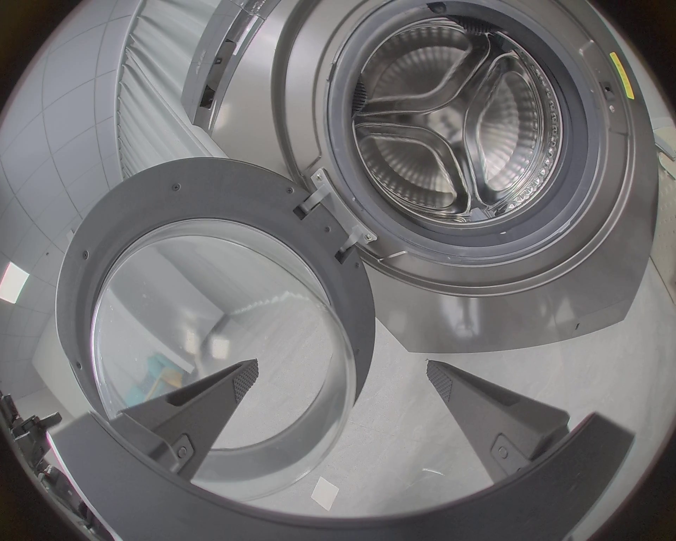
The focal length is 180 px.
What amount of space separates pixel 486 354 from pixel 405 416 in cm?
25.5

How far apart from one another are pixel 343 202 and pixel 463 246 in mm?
170

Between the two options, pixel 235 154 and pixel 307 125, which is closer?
pixel 307 125

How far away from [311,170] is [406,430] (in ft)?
1.896

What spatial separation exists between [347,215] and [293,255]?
0.086 m

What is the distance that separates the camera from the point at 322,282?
8.62 inches

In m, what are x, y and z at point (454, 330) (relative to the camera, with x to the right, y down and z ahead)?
(0.239, 0.125, 0.330)

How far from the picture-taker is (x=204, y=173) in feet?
0.498

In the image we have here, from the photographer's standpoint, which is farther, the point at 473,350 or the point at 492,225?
the point at 473,350

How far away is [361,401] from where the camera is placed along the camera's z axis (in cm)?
49.1

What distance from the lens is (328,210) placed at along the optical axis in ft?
0.759

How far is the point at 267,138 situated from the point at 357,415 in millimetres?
678

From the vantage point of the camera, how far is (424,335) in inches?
15.31

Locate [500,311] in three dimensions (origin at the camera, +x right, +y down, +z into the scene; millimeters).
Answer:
(269, 67, 238)

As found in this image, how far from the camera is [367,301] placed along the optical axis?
0.259m

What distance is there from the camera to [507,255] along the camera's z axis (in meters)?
0.173

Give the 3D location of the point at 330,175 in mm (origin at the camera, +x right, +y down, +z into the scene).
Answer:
(-11, -119, 214)

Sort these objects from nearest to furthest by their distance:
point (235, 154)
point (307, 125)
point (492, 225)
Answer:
point (307, 125), point (492, 225), point (235, 154)

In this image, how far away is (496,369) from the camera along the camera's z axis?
308mm

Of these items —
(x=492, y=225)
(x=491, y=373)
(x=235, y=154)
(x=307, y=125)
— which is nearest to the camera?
(x=307, y=125)

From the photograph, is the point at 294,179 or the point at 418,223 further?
the point at 418,223

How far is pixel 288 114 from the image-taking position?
0.582ft

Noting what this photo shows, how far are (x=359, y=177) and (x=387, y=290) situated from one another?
0.651ft
